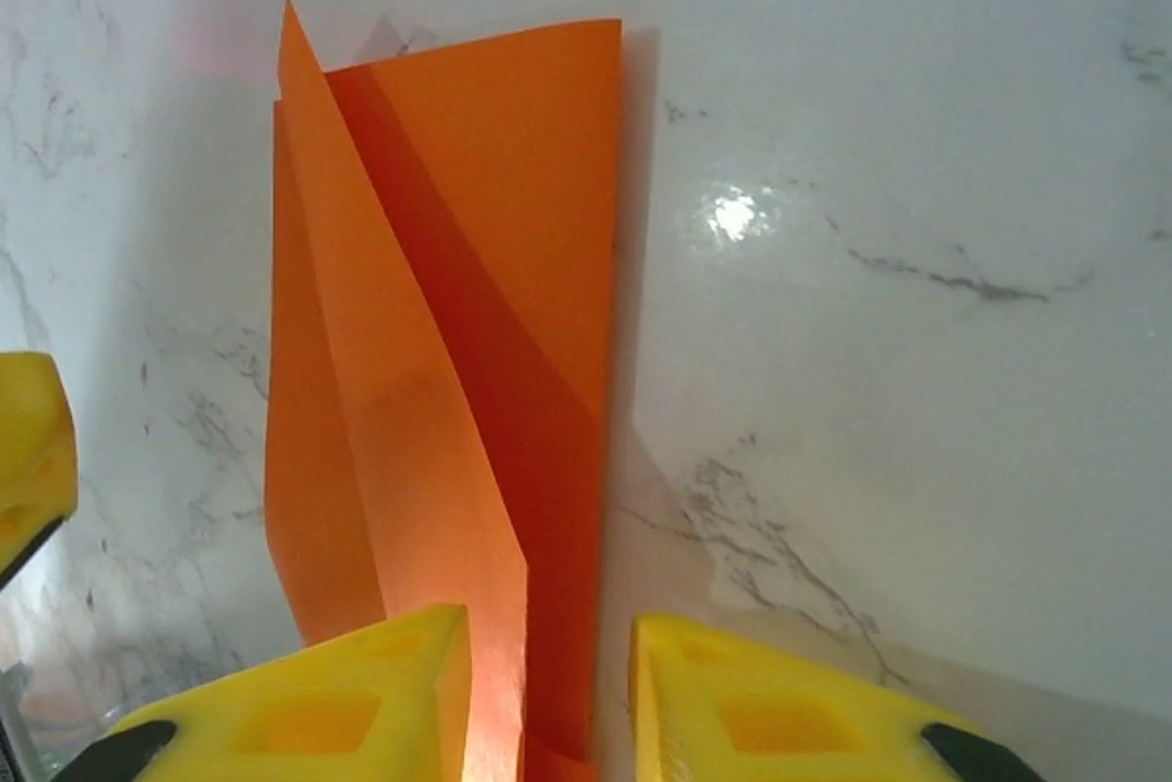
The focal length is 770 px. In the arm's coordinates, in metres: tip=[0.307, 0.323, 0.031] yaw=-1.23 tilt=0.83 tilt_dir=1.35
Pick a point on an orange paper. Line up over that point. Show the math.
Orange paper: at (445, 184)
Spot straight below the gripper: (637, 611)
Offset right in the picture: about -0.033 m
Offset up in the picture: about 0.062 m
Picture right, in the arm's axes = (cos(yaw), sin(yaw)) = (cos(-1.23), sin(-1.23)) = (0.334, -0.942)
Picture up, in the arm's axes = (-sin(yaw), cos(yaw)) = (0.942, 0.334)
Move = offset right * picture right + offset up * picture up = -0.033 * (0.334, -0.942) + 0.062 * (0.942, 0.334) = (0.047, 0.052) m
Goal = tip + move = (0.307, 0.323) + (0.047, 0.052) = (0.354, 0.375) m
Distance to move = sqrt(0.047^2 + 0.052^2) = 0.070 m
Lined up to begin with (within 0.02 m)? 0.070 >= 0.02, so no
